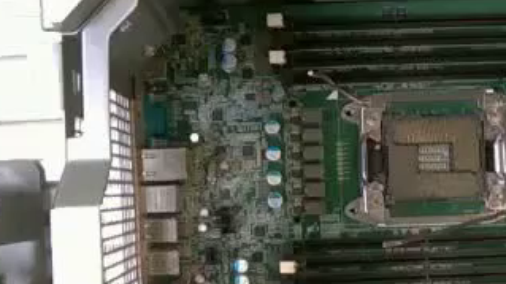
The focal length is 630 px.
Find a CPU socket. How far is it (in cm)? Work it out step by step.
Location: (437, 157)
Edges: (432, 95), (435, 225)
Size in pixels = sqrt((435 - 432)^2 + (225 - 95)^2) = 130 px
True size ≈ 7.4 cm
Depth = focal length * true size / size in pixels = 630 * 7.4 / 130 = 35.9 cm
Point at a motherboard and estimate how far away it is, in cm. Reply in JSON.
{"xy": [419, 200], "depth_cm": 35.7}
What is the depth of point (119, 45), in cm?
24.5
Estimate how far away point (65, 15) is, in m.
0.214
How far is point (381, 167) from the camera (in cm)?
35.6
